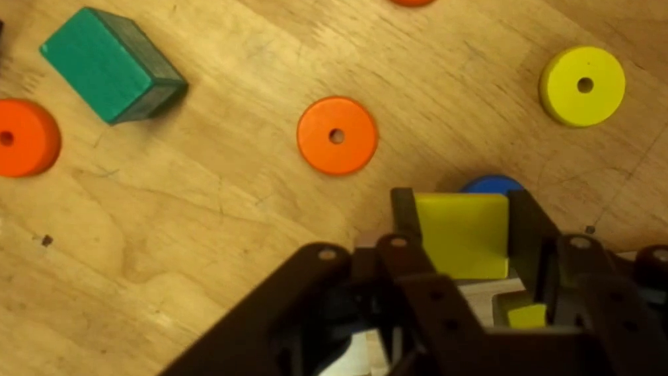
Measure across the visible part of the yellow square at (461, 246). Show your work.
Actual size ≈ 3.1 cm
Edge pixels: (461, 193), (461, 280)
Apparent size = 280 - 193 = 87 px
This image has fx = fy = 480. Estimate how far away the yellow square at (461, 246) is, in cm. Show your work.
Depth = focal length × actual size / apparent size = 480 × 3.1 / 87 = 17.1 cm
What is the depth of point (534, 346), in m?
0.09
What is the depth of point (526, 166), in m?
0.23
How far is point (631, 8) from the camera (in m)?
0.23
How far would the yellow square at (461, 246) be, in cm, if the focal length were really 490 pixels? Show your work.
Depth = focal length × actual size / apparent size = 490 × 3.1 / 87 = 17.5 cm
